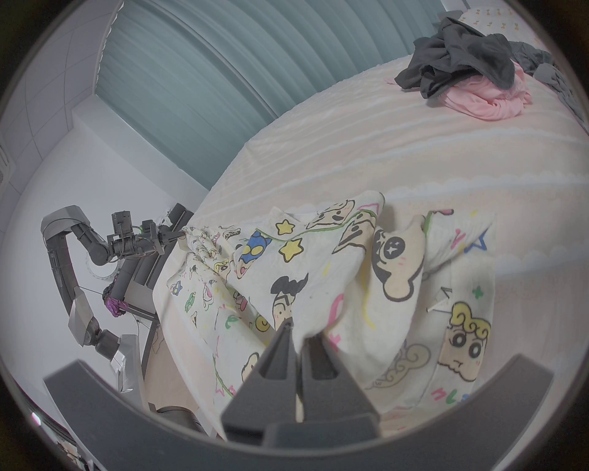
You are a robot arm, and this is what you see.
**Question:** I want to know how far the surface at (355,149) is from the camera.
**Answer:** 0.22 meters

**Question:** checking depth order, the surface at (192,159) or the surface at (246,332) nearer the camera?
**Answer:** The surface at (246,332)

**Question:** Does the camera see the surface at (350,193) at a greater distance than the surface at (202,103)?
**Answer:** No

